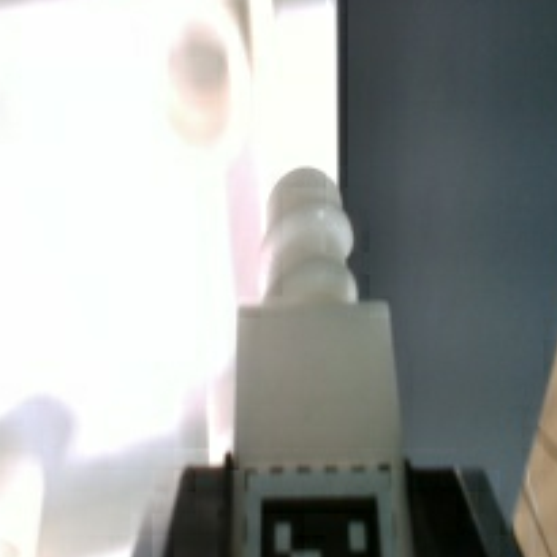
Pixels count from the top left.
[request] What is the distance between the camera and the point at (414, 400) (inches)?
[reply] Maybe 9.7 inches.
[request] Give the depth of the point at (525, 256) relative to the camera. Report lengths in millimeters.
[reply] I'd say 226 millimeters.
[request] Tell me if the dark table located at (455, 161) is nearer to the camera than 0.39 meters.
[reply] Yep.
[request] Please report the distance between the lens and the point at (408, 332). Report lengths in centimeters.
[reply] 22.8 centimeters or so.
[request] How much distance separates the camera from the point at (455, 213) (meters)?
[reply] 0.208 meters or so.
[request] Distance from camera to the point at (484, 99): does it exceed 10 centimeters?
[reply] Yep.
